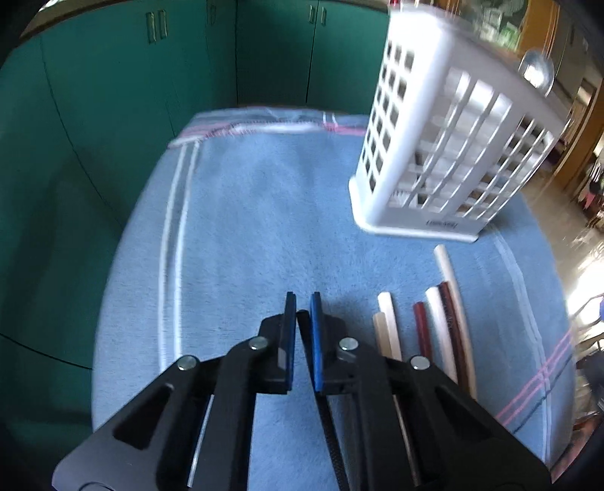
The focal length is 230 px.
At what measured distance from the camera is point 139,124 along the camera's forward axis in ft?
1.43

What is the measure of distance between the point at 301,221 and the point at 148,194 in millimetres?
144

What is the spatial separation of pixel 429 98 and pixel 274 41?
4.206 ft

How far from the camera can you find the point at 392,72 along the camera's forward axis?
0.332 ft

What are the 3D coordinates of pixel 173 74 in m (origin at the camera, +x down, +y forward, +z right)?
(-0.518, 0.503, -0.404)

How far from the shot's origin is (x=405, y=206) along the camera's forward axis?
0.15 meters

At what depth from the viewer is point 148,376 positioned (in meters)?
0.10

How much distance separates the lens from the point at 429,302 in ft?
0.48

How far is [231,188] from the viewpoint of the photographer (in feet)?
0.61

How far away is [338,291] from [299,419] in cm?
8.5

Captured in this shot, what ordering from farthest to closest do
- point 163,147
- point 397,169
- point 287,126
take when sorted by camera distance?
point 163,147, point 287,126, point 397,169

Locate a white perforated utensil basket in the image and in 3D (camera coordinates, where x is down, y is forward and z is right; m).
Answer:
(445, 152), at (-0.050, 0.108, 0.081)

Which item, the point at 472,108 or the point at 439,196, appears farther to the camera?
the point at 439,196

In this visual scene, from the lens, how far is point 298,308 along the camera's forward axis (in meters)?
0.14

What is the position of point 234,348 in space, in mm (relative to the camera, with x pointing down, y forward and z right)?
(39, 74, -24)

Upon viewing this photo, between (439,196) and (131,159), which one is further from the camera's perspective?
(131,159)

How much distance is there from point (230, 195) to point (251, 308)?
0.311 ft

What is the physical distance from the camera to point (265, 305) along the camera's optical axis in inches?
5.41
